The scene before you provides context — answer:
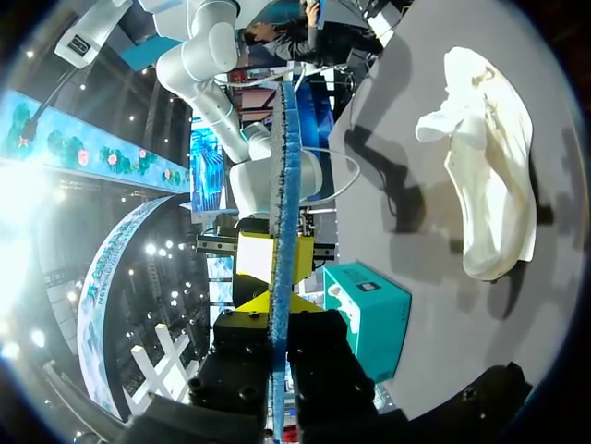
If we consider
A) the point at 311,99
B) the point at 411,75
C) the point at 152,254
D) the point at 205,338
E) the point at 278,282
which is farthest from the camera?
the point at 205,338

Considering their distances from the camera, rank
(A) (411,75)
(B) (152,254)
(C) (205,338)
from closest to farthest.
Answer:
1. (A) (411,75)
2. (B) (152,254)
3. (C) (205,338)

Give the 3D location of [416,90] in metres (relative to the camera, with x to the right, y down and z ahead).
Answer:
(0.254, -0.263, 0.263)

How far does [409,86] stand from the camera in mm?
277

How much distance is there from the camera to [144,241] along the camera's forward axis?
166.08 inches

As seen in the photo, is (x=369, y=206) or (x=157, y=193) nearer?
(x=369, y=206)

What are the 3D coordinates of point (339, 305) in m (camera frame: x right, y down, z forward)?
(0.203, 0.343, 0.727)

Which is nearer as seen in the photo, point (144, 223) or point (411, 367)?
point (411, 367)

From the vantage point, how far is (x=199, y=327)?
605.3cm

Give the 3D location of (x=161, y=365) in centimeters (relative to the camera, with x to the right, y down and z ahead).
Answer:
(-358.0, 402.6, 341.0)

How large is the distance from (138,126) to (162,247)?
11.739 feet

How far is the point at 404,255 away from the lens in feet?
1.333

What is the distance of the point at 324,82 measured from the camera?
2222 mm

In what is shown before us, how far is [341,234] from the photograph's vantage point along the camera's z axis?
92.5 centimetres

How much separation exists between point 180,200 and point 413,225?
6.441 meters

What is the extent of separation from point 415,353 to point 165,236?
20.813ft

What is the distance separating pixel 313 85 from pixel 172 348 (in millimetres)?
6926

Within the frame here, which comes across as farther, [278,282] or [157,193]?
[157,193]

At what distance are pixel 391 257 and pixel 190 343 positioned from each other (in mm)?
7424

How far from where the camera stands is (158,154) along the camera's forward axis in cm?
437.1

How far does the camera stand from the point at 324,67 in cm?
132.1

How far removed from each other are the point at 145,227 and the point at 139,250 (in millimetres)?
639

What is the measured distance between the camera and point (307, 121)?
2348 mm
